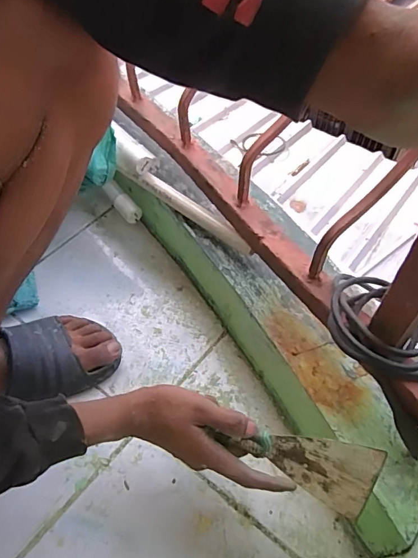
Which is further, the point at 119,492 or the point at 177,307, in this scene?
the point at 177,307

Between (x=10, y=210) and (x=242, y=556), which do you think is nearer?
(x=10, y=210)

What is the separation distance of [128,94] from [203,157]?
0.610 ft

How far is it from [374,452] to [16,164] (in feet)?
1.210

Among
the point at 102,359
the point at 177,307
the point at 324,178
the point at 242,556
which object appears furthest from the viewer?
the point at 324,178

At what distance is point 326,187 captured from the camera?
8.774 ft

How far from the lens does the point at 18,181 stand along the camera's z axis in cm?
33.6

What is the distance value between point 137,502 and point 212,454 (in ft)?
0.466

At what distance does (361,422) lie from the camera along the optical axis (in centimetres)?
43.0

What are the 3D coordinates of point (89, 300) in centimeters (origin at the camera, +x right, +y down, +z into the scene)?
(-17.6, 3.3, 64.3)

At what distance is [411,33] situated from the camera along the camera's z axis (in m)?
0.205

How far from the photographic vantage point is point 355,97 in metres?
0.235

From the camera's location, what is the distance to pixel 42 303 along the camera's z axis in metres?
0.636

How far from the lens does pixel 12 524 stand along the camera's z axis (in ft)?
1.491

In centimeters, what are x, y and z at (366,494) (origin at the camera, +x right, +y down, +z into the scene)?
(14.2, 19.5, 39.1)

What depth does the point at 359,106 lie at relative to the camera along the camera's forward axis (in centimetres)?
23.7

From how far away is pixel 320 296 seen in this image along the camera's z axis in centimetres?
45.0

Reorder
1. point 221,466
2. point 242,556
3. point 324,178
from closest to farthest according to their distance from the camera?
point 221,466
point 242,556
point 324,178

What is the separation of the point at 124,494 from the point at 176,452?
4.80 inches

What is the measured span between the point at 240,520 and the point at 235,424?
145 millimetres

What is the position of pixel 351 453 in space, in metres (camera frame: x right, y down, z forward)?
(0.124, 0.153, 0.380)

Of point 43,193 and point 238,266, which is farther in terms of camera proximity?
point 238,266

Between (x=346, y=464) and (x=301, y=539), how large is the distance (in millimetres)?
130
